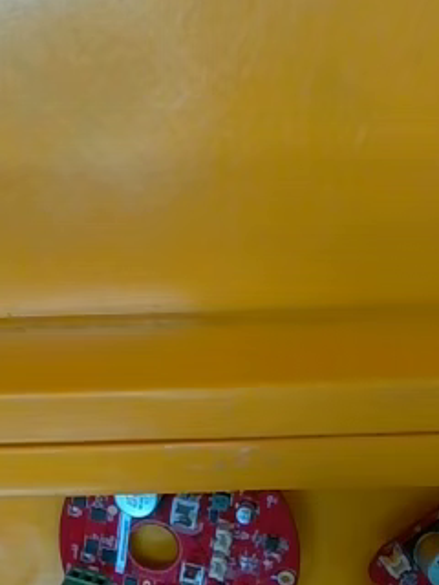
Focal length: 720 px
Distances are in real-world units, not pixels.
| direct distance the spot at pixel column 436, row 92–the spot at pixel column 35, row 192 | 13.8 centimetres |
| depth reading for the spot at pixel column 35, row 192 | 24.6 centimetres |
| foreground pick, the spot at pixel column 110, row 457 vs the spot at pixel column 41, row 298 | the spot at pixel column 110, row 457 |
| dist the spot at pixel column 182, row 264 to the spot at pixel column 75, row 245 | 3.7 centimetres |
| the spot at pixel column 182, row 264 z-depth | 25.0 centimetres |
| measured depth of the spot at pixel column 436, row 92 | 23.7 centimetres |
| distance from the spot at pixel column 110, row 457 to the spot at pixel column 41, row 298 | 7.8 centimetres |
| the spot at pixel column 322, row 317 depth estimate | 25.0 centimetres |
